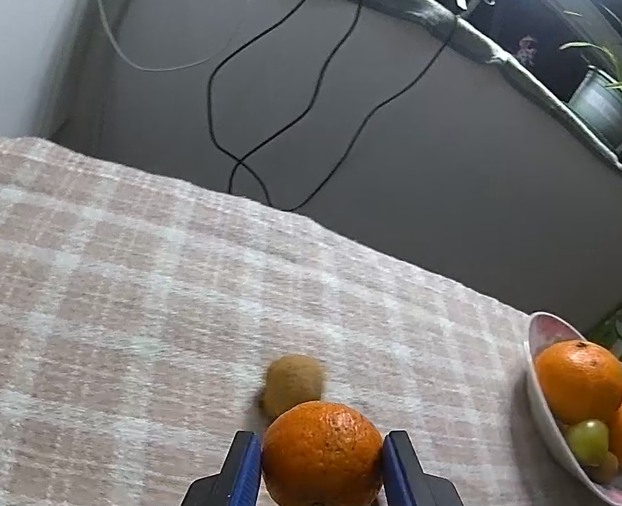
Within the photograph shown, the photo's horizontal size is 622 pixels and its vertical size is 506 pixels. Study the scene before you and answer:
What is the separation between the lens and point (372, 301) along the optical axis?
268 millimetres

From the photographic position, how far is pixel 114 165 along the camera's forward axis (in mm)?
243

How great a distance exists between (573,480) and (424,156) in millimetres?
456

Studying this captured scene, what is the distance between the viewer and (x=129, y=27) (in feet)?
1.391

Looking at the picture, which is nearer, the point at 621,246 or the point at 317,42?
the point at 317,42

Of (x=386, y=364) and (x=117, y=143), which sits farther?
(x=117, y=143)

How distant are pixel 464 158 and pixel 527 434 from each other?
1.416 feet

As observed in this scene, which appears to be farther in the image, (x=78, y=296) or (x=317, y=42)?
(x=317, y=42)

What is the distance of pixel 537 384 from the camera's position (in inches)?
9.28

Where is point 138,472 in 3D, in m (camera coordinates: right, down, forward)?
(-0.063, 0.076, 0.127)

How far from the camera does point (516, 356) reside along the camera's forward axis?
0.314 metres

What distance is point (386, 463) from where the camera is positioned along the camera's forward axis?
0.333 feet

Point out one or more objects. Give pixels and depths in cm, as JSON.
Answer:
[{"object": "bowl", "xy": [550, 421], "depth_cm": 21.6}, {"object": "checked cloth", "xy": [56, 304], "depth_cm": 16.0}, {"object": "orange", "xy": [321, 460], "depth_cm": 10.2}]

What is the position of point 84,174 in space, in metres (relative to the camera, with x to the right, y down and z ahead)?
(-0.134, -0.053, 0.224)

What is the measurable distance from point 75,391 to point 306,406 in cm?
9.2

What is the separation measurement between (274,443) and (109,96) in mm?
509

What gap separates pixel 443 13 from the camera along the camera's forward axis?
1.456ft

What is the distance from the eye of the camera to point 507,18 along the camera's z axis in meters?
1.076
